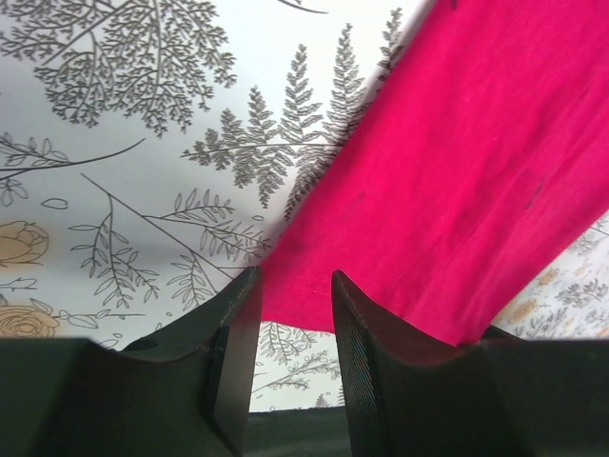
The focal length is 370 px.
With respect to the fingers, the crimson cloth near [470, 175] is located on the right.
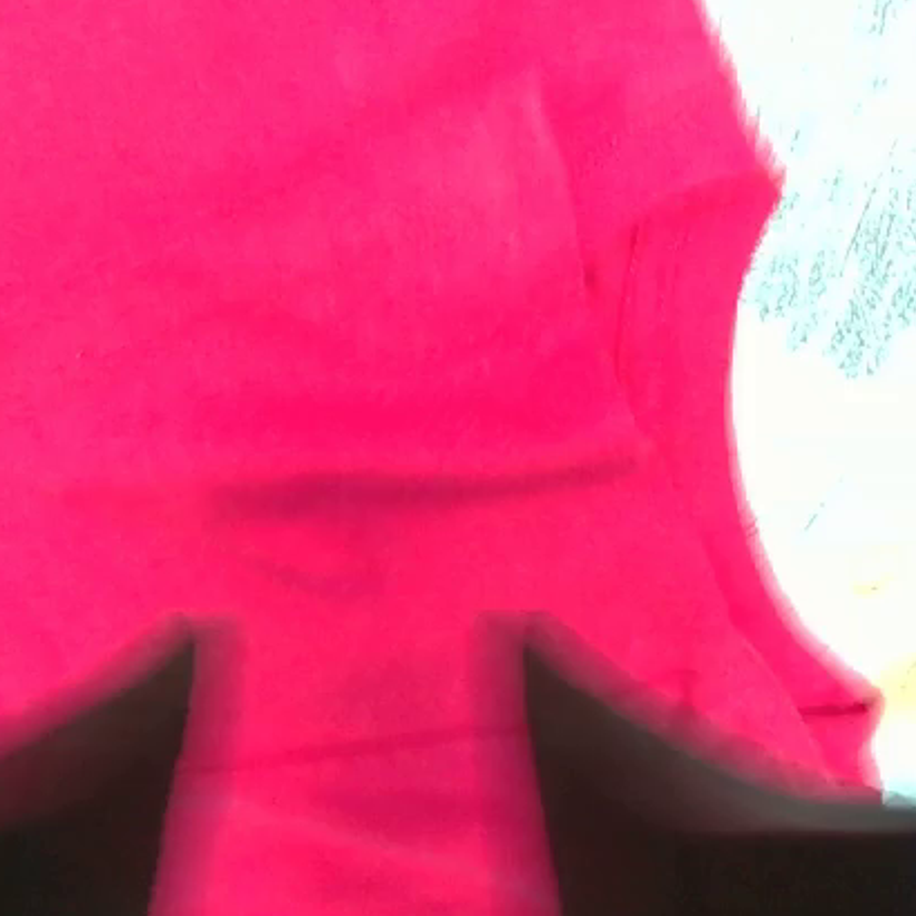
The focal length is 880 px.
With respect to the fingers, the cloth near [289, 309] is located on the left.
